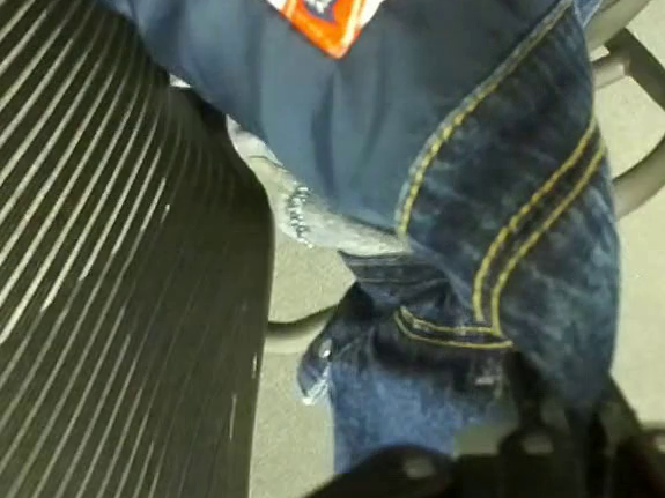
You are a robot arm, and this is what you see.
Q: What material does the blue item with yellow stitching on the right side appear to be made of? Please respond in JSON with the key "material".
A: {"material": "denim"}
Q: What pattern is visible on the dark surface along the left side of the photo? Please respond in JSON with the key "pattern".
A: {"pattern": "diagonal parallel stripes"}
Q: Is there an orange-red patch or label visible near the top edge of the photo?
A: Yes, there is.
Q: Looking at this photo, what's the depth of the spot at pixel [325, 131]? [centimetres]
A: 16.1
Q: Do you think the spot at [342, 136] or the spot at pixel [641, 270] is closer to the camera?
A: spot at [342, 136]
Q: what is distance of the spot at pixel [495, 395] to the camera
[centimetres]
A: 15.9
